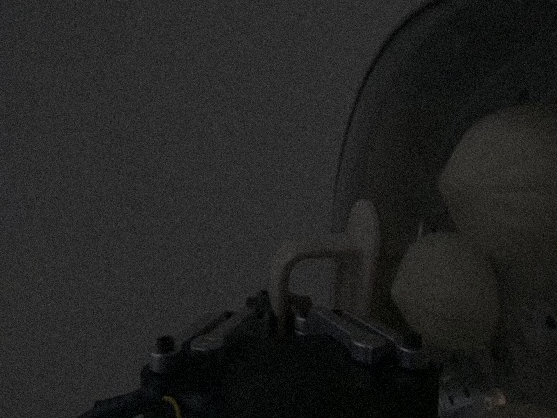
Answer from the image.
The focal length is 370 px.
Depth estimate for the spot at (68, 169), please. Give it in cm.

around 45.8 centimetres

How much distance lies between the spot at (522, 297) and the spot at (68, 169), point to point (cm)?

around 48.1 centimetres

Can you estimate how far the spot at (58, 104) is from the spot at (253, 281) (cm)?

around 33.6 centimetres

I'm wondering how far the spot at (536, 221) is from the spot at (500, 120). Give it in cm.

around 4.8 centimetres

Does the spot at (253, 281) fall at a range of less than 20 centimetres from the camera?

no

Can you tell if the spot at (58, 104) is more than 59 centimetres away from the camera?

no

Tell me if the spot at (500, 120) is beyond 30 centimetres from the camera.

no

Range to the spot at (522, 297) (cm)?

around 21.6 centimetres

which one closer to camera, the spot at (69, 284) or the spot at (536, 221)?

the spot at (536, 221)

